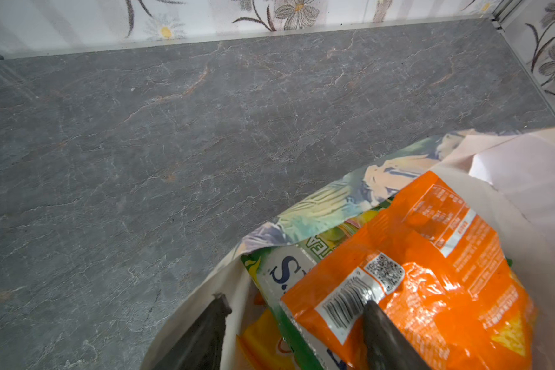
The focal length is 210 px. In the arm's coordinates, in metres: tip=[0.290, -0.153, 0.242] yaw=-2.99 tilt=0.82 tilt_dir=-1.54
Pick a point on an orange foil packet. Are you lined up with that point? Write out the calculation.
Orange foil packet: pixel (423, 260)
Going straight down, the gripper lands at: (292, 311)
Offset right in the image ≈ 0.068 m
Offset up in the image ≈ 0.019 m
Image right, in the arm's axes = (cos(yaw), sin(yaw)) = (cos(-2.99), sin(-2.99)) = (-0.989, -0.151)
Image up, in the arm's axes = (-sin(yaw), cos(yaw)) = (0.151, -0.989)
Move = offset right × image right + offset up × image up = 0.068 × (-0.989, -0.151) + 0.019 × (0.151, -0.989) = (-0.064, -0.029) m
Target = tip + move = (0.290, -0.153) + (-0.064, -0.029) = (0.226, -0.182) m
Length of the move = √((-0.064)² + (-0.029)²) = 0.070 m
Lined up (within 0.02 m)? 0.070 ≥ 0.02, so no
